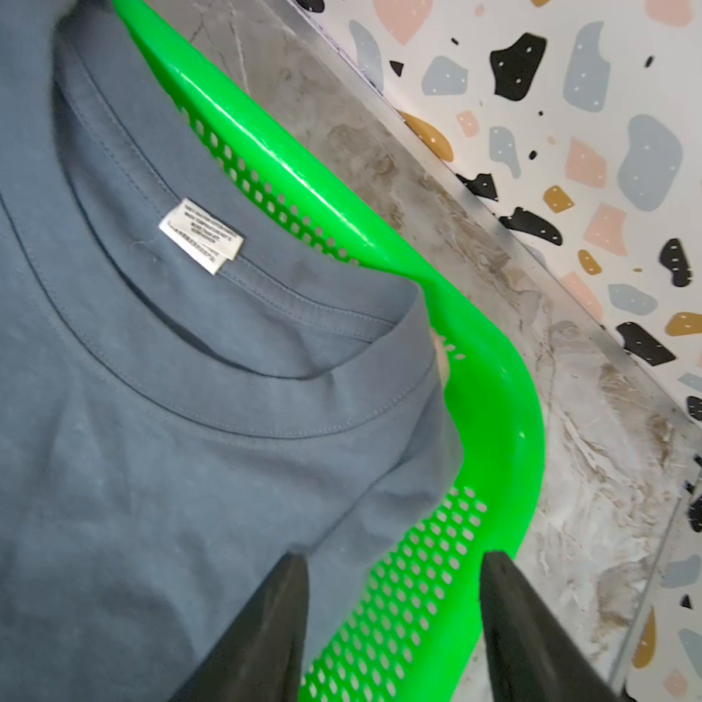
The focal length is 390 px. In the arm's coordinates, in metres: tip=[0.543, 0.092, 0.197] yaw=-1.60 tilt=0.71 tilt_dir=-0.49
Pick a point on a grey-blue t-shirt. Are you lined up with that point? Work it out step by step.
Grey-blue t-shirt: at (118, 422)
Spot straight below the gripper: (340, 514)
Error right in the image ~ -0.081 m
Error up in the image ~ 0.033 m
Image right, in the arm's axes = (cos(yaw), sin(yaw)) = (cos(-1.60), sin(-1.60)) = (-0.029, -1.000)
Image up, in the arm's axes = (-sin(yaw), cos(yaw)) = (1.000, -0.029)
Move = error right * image right + error up * image up = -0.081 * (-0.029, -1.000) + 0.033 * (1.000, -0.029) = (0.035, 0.080) m
Goal = tip + move = (0.543, 0.092) + (0.035, 0.080) = (0.578, 0.172) m
Distance to move = sqrt(0.035**2 + 0.080**2) = 0.087 m
Lined up (within 0.02 m)? 0.087 >= 0.02, so no
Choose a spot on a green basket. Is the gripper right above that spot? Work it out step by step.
Green basket: at (399, 651)
Spot straight below the gripper: (340, 514)
Error right in the image ~ 0.034 m
Error up in the image ~ -0.062 m
Image right, in the arm's axes = (cos(yaw), sin(yaw)) = (cos(-1.60), sin(-1.60)) = (-0.029, -1.000)
Image up, in the arm's axes = (-sin(yaw), cos(yaw)) = (1.000, -0.029)
Move = error right * image right + error up * image up = 0.034 * (-0.029, -1.000) + (-0.062) * (1.000, -0.029) = (-0.063, -0.032) m
Goal = tip + move = (0.543, 0.092) + (-0.063, -0.032) = (0.480, 0.060) m
Distance to move = sqrt((-0.063)**2 + (-0.032)**2) = 0.071 m
Lined up (within 0.02 m)? 0.071 >= 0.02, so no
